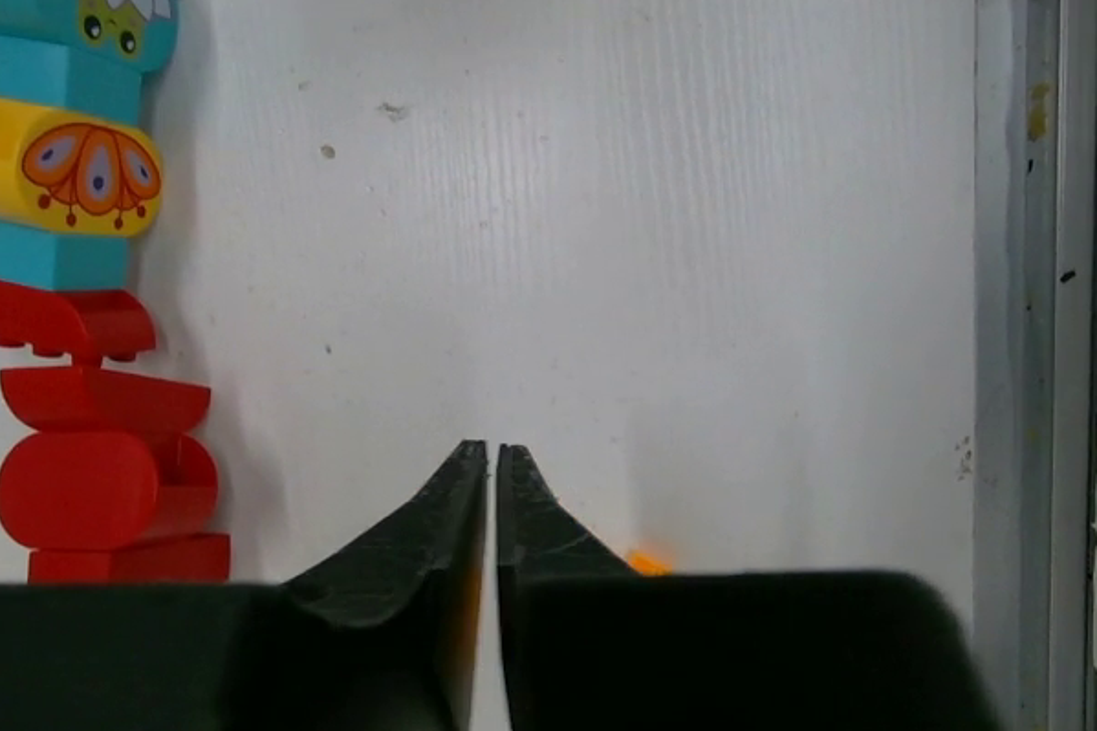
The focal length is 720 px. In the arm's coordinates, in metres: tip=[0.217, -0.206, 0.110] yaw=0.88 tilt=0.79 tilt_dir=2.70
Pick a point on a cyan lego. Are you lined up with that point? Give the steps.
Cyan lego: at (24, 255)
Going straight down, the gripper lands at: (570, 390)
Offset right in the picture ≈ -0.169 m
Offset up in the picture ≈ 0.047 m
Picture right, in the arm's axes = (cos(yaw), sin(yaw)) = (cos(0.88), sin(0.88)) = (0.637, 0.771)
Picture up, in the arm's axes = (-sin(yaw), cos(yaw)) = (-0.771, 0.637)
Move = offset right × picture right + offset up × picture up = -0.169 × (0.637, 0.771) + 0.047 × (-0.771, 0.637) = (-0.144, -0.100) m
Target = tip + move = (0.217, -0.206) + (-0.144, -0.100) = (0.073, -0.306) m
Length of the move = √((-0.144)² + (-0.100)²) = 0.175 m
Lined up (within 0.02 m)? 0.175 ≥ 0.02, so no
